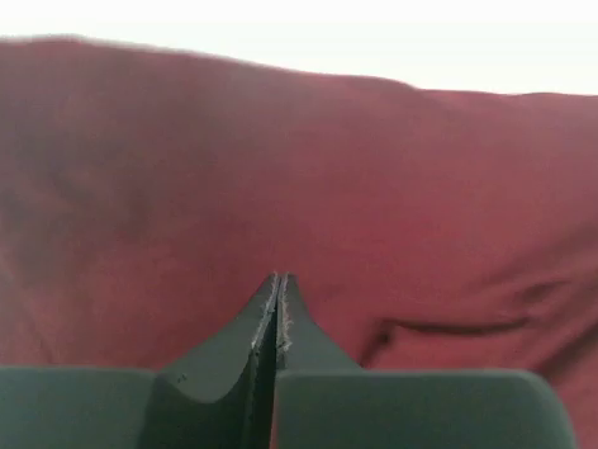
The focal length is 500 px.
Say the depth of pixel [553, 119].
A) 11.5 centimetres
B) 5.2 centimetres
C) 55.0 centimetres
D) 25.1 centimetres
D)

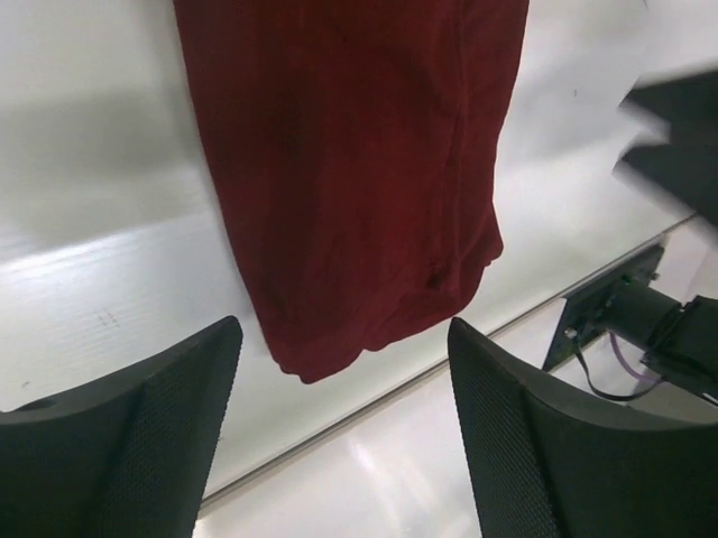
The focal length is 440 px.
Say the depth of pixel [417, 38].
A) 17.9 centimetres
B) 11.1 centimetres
A)

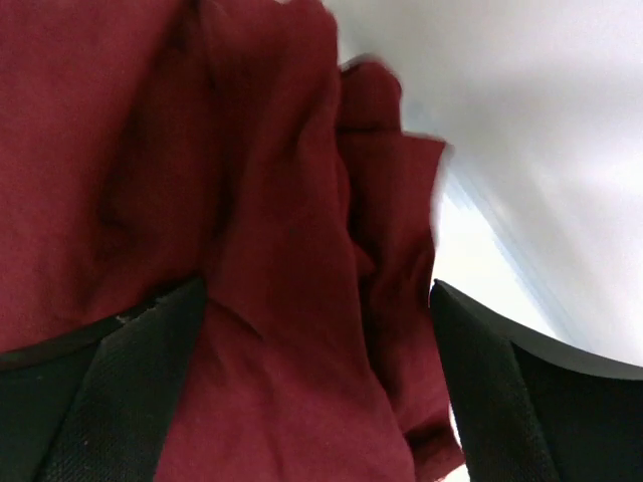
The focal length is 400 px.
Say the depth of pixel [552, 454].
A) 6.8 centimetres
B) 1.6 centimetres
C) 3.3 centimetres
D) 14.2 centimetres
A)

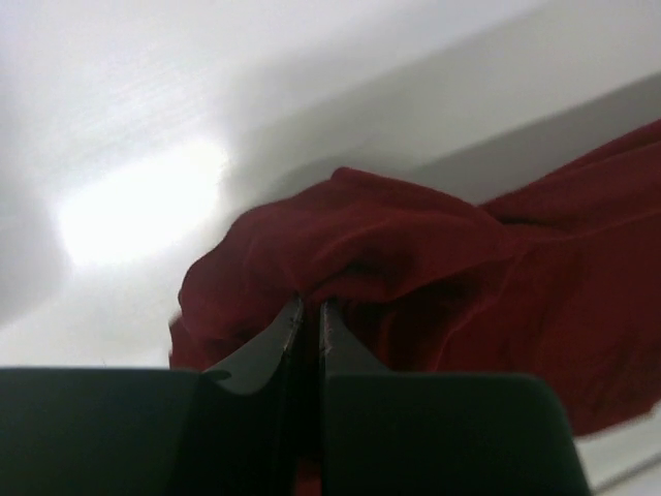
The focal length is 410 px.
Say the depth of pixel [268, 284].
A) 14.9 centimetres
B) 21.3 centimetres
A)

